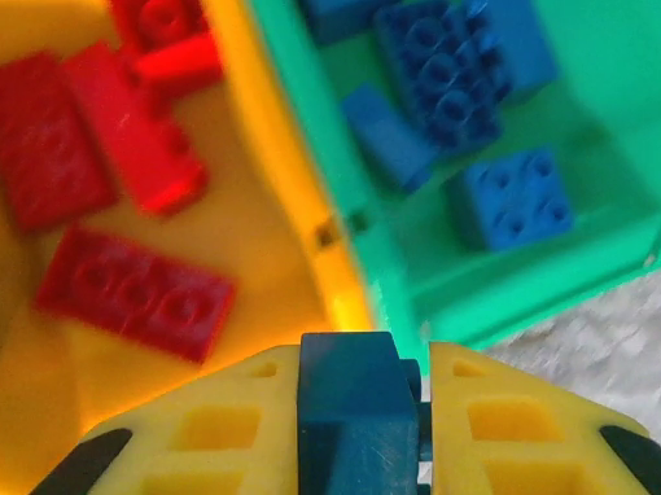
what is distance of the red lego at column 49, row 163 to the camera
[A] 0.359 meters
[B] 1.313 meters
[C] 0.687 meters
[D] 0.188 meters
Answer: D
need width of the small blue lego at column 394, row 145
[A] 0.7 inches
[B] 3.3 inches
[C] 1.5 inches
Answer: A
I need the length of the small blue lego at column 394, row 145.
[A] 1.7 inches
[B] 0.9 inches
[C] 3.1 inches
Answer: A
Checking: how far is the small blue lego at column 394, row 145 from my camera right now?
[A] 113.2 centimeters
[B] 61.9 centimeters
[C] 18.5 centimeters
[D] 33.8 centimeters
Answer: C
